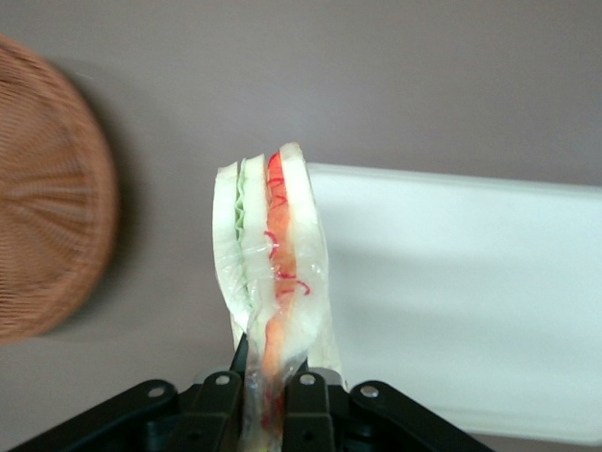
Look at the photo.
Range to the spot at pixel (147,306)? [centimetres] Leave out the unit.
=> 40.0
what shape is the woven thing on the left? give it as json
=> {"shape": "round"}
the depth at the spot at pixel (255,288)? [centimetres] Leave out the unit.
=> 14.6
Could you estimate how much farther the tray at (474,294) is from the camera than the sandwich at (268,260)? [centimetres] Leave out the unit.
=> 22.8
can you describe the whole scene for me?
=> a black gripper is holding a wrapped sandwich with white bread and red, orange and green filling. behind it on a plain grey surface there's a white rectangular tray on the right. a round woven brown basket is partly in view on the left.
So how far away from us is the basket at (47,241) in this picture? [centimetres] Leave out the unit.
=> 38.2
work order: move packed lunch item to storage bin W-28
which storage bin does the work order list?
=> the work order lists storage bin W-28.
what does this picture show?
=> it shows a gripper holding a plastic-wrapped sandwich over a grey surface, with a white tray and a woven basket nearby.
